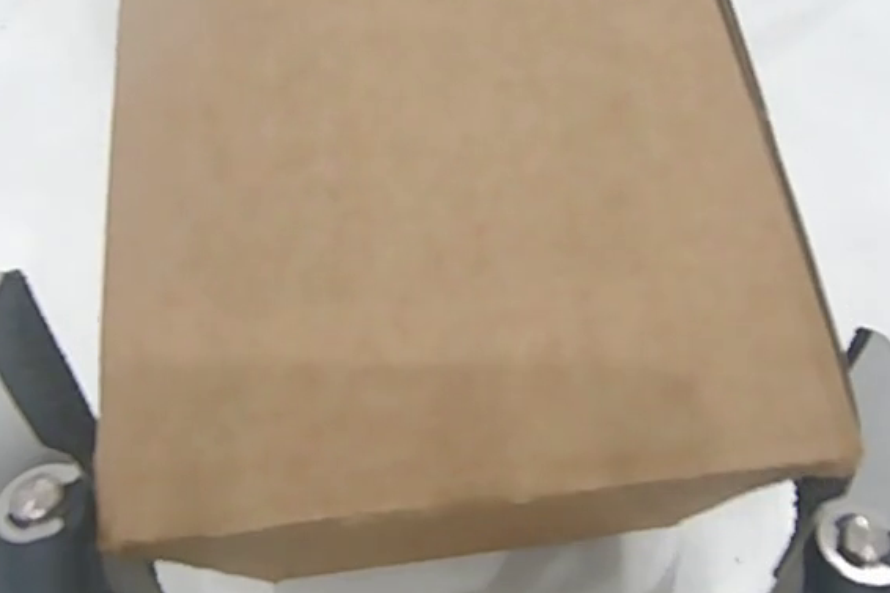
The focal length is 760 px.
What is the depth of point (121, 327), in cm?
8.4
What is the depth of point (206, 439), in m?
0.079
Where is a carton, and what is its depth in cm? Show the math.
Position in the image: (437, 214)
Endpoints: (103, 308), (772, 137)
Size in the image = sqrt((772 - 103)**2 + (308 - 137)**2) = 691 px
True size ~ 8.1 cm
Depth = focal length * true size / size in the image = 760 * 8.1 / 691 = 8.9 cm
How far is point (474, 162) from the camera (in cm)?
8.9
